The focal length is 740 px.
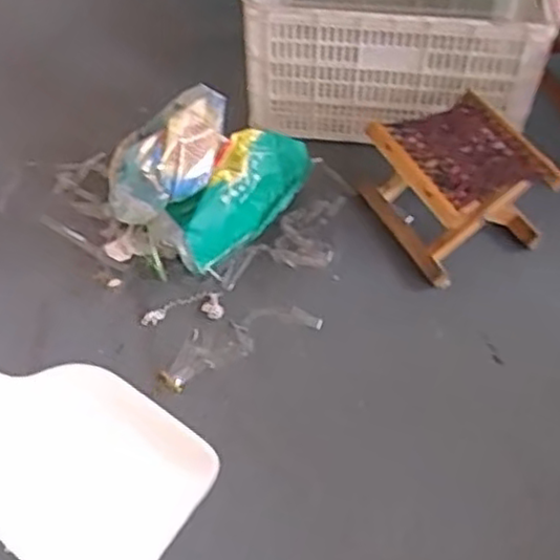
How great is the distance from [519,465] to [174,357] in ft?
1.970

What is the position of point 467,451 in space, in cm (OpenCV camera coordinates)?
(30.0, 27.4, 120.2)

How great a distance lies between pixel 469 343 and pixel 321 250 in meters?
0.334

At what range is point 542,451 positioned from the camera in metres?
1.194

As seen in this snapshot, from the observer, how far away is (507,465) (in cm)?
118.1

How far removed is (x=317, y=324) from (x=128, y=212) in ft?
1.347

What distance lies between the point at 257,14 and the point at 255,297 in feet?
1.925

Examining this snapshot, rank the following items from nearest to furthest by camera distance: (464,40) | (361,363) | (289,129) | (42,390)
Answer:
(42,390)
(361,363)
(464,40)
(289,129)

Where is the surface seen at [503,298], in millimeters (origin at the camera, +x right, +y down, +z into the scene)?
(420, 34, 1401)

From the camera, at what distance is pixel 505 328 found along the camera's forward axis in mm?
1346

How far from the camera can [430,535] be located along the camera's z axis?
1112 mm

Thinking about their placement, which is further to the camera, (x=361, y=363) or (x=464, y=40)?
(x=464, y=40)

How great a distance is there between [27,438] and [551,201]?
1268 millimetres

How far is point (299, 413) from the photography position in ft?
4.119

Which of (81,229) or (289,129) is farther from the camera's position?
(289,129)

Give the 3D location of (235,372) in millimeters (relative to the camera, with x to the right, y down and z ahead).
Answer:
(-78, 161, 1287)

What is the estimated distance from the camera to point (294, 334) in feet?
4.391

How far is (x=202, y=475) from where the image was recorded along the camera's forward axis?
2.140 feet

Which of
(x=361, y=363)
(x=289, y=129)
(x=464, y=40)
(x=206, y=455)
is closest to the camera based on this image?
(x=206, y=455)

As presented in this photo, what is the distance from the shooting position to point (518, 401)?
125.3 centimetres

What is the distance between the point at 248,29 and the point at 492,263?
68.3 centimetres

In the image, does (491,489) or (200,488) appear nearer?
(200,488)

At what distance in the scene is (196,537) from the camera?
1.037m
